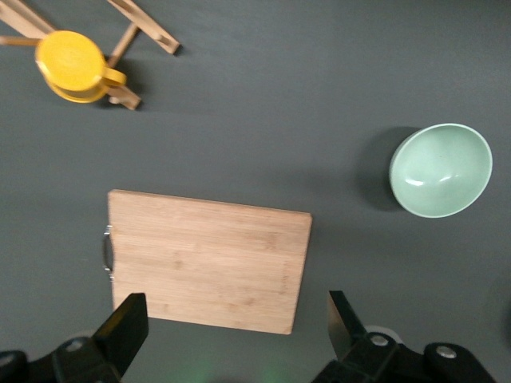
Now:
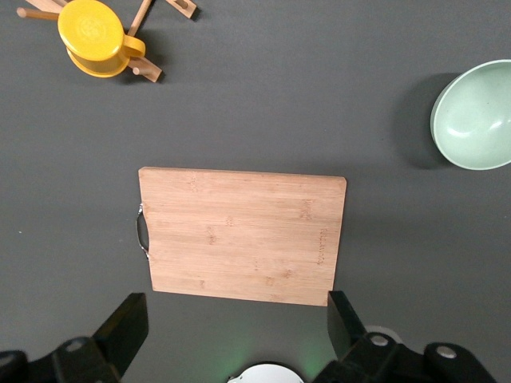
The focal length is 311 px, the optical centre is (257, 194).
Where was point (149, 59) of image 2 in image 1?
[128, 87]
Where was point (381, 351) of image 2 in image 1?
on the gripper
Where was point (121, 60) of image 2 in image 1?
[99, 87]
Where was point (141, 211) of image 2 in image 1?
[108, 234]
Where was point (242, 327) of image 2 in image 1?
[203, 351]
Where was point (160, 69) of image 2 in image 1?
[138, 98]
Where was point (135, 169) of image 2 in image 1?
[104, 190]
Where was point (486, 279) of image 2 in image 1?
[434, 314]
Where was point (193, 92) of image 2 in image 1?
[170, 122]
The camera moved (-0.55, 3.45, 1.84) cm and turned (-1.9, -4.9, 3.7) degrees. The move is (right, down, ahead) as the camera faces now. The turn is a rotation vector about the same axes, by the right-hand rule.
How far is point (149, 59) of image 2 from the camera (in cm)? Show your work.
In image 1: (128, 87)
Lens distortion: small
Corrected for the turn = (128, 87) rotated by (1.9, 4.9, -3.7) degrees = (150, 87)
Disparity in y = 87 - 59 = 28 px
Pixels from centre = 87 - 194 = -107 px
Depth = (focal length · move down - pixels from centre · move ahead) / disparity = (311 · 3.45 - (-107) · 1.84) / 28 = (1072.95 - (-196.88)) / 28 = 1269.83 / 28 = 45.4 cm
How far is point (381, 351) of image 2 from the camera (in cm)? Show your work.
In image 1: it moves with the camera, so can't triangulate
Depth by eye ≈ 9.9 cm
